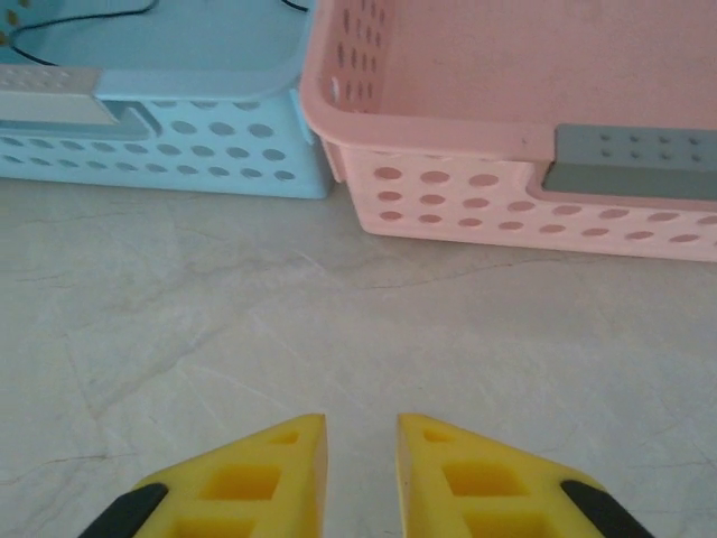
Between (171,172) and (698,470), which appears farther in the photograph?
(171,172)

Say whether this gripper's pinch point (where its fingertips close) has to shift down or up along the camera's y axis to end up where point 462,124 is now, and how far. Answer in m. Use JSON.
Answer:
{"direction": "up", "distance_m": 0.071}

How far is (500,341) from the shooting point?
0.170m

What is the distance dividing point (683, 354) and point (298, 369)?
145 millimetres

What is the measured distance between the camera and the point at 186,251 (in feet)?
0.663

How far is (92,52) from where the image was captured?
0.254m

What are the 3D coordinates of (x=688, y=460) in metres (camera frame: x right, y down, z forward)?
(0.114, 0.064, 0.148)

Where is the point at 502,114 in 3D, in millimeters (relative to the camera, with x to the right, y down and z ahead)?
(69, -72, 203)

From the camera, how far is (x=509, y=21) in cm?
22.3

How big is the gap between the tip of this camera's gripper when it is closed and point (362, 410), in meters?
0.076

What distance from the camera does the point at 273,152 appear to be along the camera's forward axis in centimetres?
16.6

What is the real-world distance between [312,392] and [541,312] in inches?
3.76

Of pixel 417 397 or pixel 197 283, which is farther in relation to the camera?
pixel 197 283

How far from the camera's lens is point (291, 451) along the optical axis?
7.3 cm

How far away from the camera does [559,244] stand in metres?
0.169

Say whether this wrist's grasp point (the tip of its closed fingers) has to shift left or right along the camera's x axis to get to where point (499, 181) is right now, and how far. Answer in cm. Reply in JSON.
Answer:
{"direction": "right", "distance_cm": 4.2}

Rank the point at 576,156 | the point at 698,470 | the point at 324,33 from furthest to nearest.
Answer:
1. the point at 698,470
2. the point at 324,33
3. the point at 576,156

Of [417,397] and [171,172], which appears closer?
[417,397]

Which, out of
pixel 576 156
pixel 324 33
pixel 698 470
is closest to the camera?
pixel 576 156

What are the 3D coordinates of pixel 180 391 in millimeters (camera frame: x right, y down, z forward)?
(-70, 49, 179)

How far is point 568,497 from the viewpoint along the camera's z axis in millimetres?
59

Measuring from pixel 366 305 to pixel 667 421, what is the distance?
0.378 ft

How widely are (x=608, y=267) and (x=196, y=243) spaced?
0.177m

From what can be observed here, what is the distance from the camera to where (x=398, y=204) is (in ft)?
0.516

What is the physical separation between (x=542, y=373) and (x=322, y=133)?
0.119 m

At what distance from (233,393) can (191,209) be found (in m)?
0.091

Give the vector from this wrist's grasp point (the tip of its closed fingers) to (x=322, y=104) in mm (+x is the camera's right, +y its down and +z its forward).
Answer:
(-10, -78, 22)
